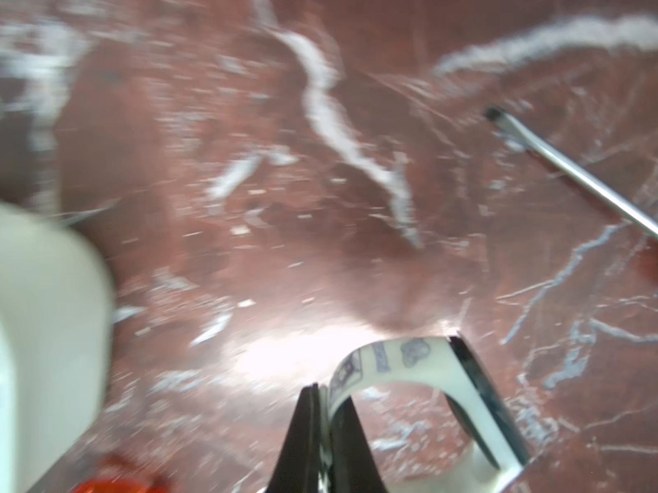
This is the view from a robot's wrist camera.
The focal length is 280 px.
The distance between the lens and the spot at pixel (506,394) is 15cm.
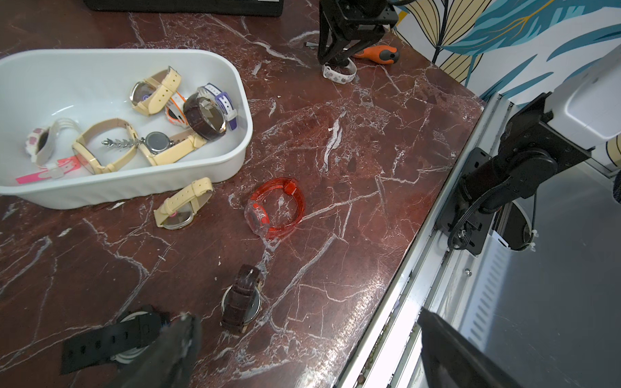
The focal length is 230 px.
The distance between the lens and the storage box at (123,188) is 24cm.
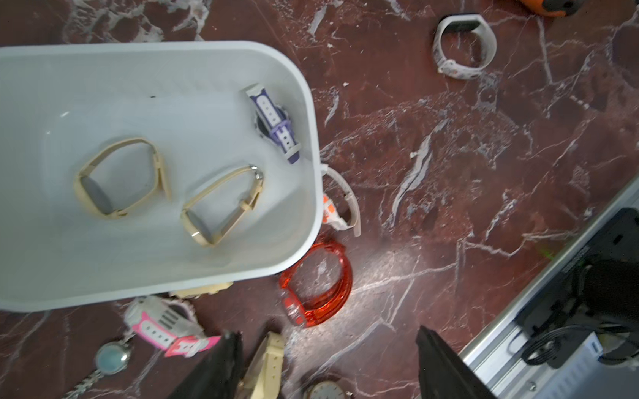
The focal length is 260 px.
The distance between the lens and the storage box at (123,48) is 19cm.
